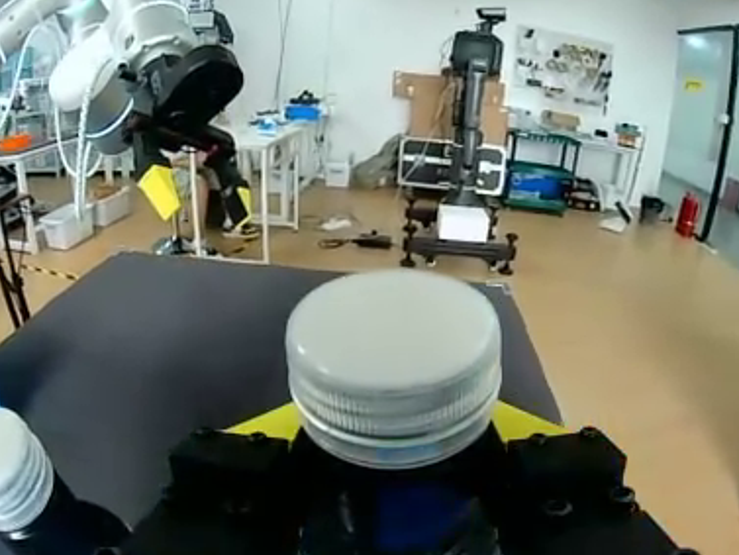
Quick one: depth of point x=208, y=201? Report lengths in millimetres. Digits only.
2343
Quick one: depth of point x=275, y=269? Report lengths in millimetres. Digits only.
640
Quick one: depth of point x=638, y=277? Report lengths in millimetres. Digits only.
2392
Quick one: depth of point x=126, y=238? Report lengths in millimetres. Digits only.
2612
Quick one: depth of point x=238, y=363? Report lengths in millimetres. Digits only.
436
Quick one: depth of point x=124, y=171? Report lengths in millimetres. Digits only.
4105
